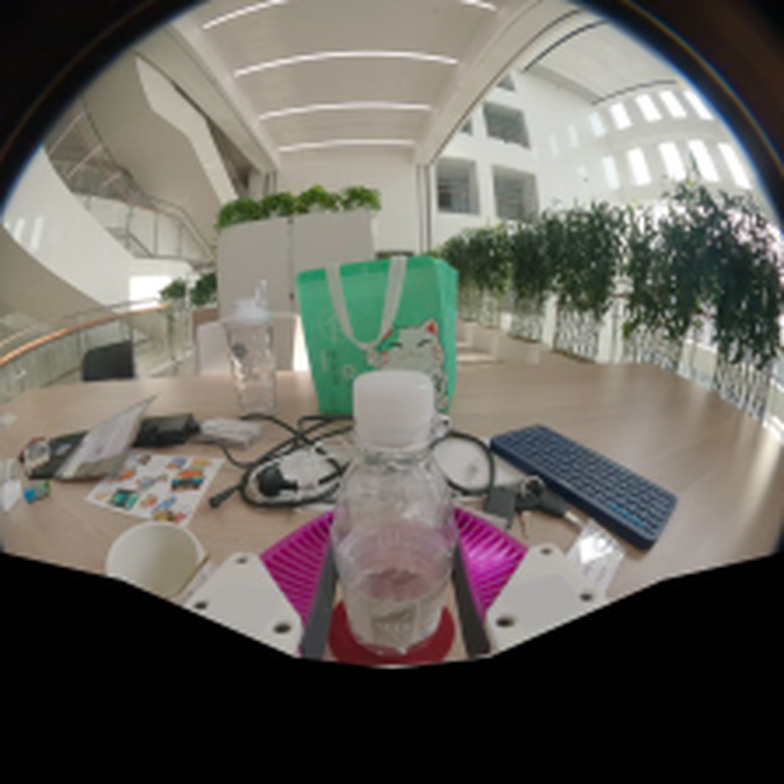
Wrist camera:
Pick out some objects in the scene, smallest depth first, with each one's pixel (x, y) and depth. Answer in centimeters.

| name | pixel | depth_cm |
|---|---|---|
| blue keyboard | [617, 498] | 25.0 |
| sticker sheet | [148, 488] | 28.0 |
| keys | [533, 495] | 28.8 |
| green tote bag | [400, 309] | 44.8 |
| green plant | [586, 243] | 203.3 |
| green plant | [236, 211] | 229.0 |
| green plant | [278, 204] | 239.8 |
| green plant | [316, 197] | 243.6 |
| green plant | [173, 292] | 245.7 |
| green plant | [355, 197] | 249.1 |
| green plant | [204, 292] | 259.3 |
| green plant | [533, 267] | 284.6 |
| green plant | [488, 246] | 360.0 |

